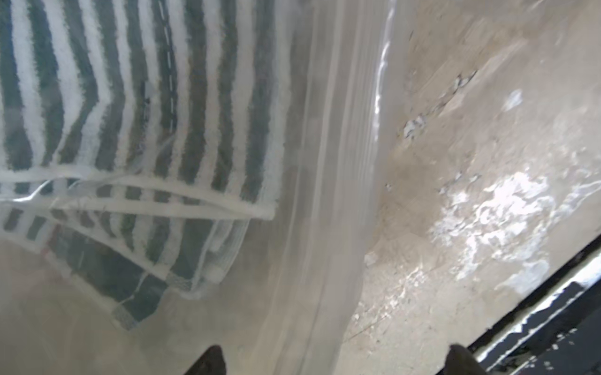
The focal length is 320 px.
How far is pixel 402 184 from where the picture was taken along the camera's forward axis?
0.515ft

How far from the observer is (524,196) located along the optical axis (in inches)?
5.53

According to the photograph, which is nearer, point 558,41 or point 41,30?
point 558,41

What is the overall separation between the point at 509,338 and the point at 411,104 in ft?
0.409

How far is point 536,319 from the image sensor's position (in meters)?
0.147

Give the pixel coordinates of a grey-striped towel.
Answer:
[87,56]

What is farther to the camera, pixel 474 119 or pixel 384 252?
pixel 384 252

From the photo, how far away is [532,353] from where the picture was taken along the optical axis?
14.9 centimetres

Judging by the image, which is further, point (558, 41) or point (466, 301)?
point (466, 301)

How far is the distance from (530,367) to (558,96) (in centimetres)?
12.9

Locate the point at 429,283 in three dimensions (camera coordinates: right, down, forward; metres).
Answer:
(0.069, 0.048, 0.160)

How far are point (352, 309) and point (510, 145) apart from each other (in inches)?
4.52

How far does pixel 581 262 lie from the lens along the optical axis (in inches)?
5.38

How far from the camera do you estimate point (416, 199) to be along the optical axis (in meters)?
0.156

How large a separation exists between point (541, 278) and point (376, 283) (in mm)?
83

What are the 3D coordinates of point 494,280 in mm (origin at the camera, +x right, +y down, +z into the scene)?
(99, 44, 150)

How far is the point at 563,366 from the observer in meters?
0.146

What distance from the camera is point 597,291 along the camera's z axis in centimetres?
13.6
